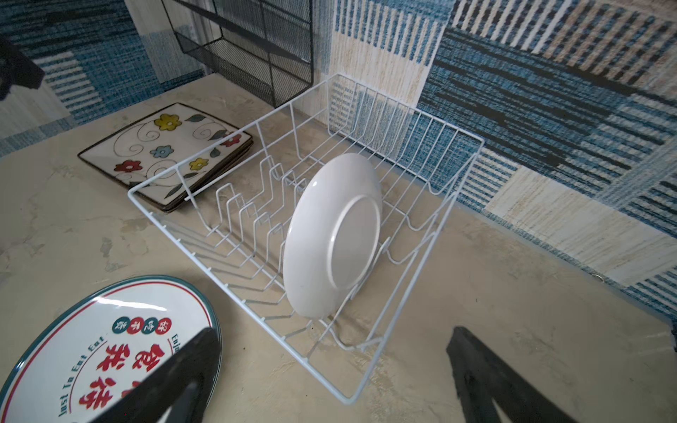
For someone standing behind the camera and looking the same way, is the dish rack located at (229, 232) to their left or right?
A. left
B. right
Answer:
A
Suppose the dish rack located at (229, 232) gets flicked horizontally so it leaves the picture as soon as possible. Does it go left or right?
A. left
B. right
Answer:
A
